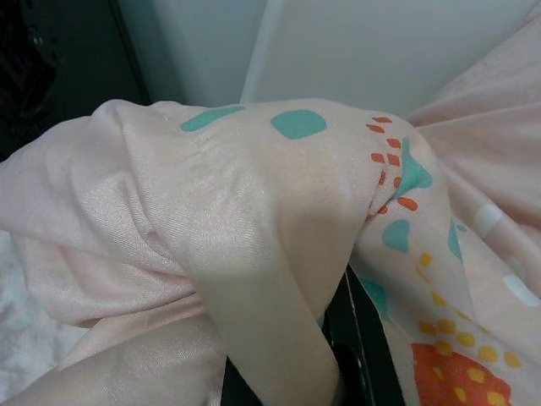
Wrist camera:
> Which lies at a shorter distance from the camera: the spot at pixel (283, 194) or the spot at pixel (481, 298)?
The spot at pixel (283, 194).
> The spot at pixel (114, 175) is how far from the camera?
9.0 cm.
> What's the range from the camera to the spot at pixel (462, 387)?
8.1 cm.
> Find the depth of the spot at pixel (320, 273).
7.4 cm.
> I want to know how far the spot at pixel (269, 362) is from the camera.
6.1 cm.
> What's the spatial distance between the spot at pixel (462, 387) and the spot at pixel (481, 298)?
4.5 cm.
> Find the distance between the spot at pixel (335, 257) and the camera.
7.7 cm.
